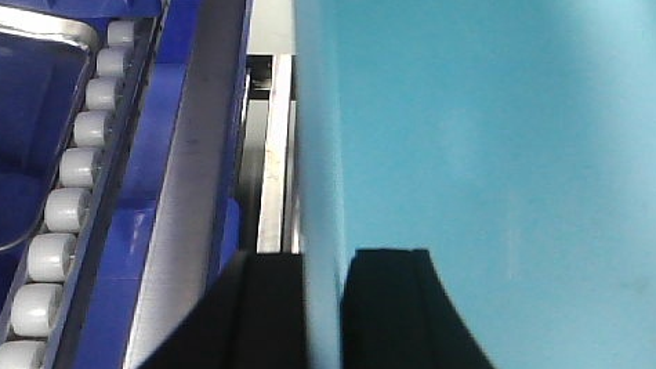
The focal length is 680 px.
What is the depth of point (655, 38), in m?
0.226
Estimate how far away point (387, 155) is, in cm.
23.3
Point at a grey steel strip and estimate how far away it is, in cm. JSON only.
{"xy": [181, 260], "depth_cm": 38.9}
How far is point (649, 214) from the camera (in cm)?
21.2
